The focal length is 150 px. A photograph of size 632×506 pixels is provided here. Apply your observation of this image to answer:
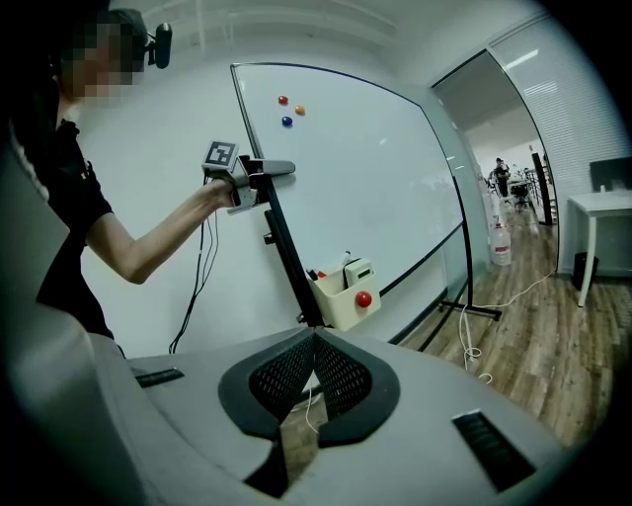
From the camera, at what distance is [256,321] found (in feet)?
2.371

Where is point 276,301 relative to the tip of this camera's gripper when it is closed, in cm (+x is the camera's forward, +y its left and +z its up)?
(65.5, 21.1, -20.7)

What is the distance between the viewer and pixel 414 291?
104.5cm

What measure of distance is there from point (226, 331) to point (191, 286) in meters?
0.301

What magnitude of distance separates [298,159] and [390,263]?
435 mm

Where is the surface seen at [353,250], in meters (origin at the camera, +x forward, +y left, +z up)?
(0.434, -0.104, 0.008)

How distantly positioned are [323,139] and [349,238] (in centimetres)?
31.5

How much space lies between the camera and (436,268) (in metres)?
1.132

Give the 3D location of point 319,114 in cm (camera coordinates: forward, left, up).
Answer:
(38.5, -0.5, 45.5)

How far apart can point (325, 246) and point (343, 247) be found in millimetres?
55

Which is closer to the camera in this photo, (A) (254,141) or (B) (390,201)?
(A) (254,141)

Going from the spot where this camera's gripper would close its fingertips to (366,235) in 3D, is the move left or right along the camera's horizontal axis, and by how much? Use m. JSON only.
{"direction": "right", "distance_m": 0.159}

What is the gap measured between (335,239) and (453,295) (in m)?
1.563

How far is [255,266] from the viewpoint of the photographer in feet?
2.364

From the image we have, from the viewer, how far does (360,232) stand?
1.446 ft

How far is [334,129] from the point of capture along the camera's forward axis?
1.321 feet

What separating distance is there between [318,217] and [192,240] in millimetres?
667

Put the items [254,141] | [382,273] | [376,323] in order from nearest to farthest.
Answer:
[254,141]
[382,273]
[376,323]

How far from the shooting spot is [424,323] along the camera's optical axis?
3.555 ft

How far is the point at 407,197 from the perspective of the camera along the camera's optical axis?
50.3 cm

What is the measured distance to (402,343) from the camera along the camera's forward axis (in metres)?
1.013

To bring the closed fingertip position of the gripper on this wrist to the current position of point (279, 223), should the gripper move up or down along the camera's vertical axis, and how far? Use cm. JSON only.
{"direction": "up", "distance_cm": 12.5}

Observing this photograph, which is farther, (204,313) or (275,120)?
(204,313)

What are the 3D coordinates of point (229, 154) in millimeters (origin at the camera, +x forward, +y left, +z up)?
(243, 178, 199)

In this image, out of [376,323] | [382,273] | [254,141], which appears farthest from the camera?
[376,323]

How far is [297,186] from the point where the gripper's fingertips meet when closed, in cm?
35.6
